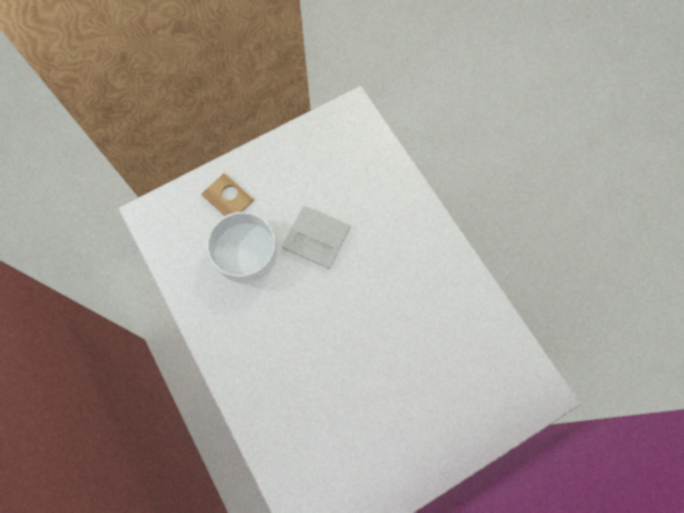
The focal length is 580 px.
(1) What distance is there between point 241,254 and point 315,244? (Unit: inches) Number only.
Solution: 5.3
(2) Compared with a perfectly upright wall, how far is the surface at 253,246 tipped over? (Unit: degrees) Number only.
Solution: 90
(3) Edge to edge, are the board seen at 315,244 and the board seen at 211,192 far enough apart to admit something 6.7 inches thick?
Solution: No
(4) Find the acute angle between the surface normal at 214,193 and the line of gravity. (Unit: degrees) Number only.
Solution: 0
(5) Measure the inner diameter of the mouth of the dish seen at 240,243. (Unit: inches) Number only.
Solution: 4.4
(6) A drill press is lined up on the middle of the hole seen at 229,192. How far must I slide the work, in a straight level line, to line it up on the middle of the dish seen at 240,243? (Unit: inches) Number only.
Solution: 4.7
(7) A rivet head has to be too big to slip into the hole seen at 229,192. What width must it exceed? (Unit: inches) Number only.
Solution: 1.2
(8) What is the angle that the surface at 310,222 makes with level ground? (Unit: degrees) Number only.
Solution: 0
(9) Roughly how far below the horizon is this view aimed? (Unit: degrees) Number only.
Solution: 72
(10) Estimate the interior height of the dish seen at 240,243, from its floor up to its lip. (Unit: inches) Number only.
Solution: 1.8
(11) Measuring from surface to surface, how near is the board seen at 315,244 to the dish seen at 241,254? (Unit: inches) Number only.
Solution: 0.3
